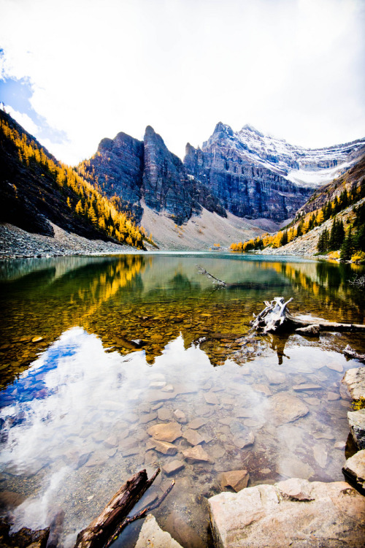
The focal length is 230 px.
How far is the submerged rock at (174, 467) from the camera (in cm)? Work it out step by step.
Edges: (163, 472), (184, 462)
True span ≈ 40.9 cm
Span in pixels = sqrt((184 - 163)^2 + (472 - 462)^2) = 23 px
Distance = focal length * true span / span in pixels = 230 * 40.9 / 23 = 409.0 cm
